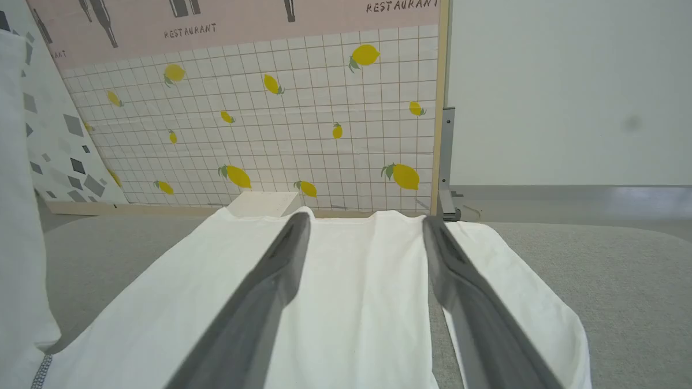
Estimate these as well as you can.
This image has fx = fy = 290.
**Question:** Camera-to-lemon-patterned tiled wall panel @ x=274, y=116 range (m)?
**Answer:** 0.878

**Question:** Which one is less deep in the scene, pixel x=619, y=361 or pixel x=105, y=98?
**Answer:** pixel x=619, y=361

**Question:** Going by depth from the camera, is pixel x=222, y=67 the nearer one relative to pixel x=183, y=314? Answer yes or no.
**Answer:** No

**Question:** Judging from the image, how far is pixel x=222, y=67 from the lemon-patterned tiled wall panel @ x=274, y=116 (m)?
**Answer:** 0.202

**Question:** Estimate the camera's range to pixel x=516, y=156. Report lengths in m.
**Answer:** 0.943

**Question:** How far into the scene is pixel x=62, y=201, counting from the camera (m)?
**Answer:** 1.308

**Question:** Tell me the distance from the viewpoint to pixel x=364, y=33. Report lengths in m.
**Answer:** 0.713

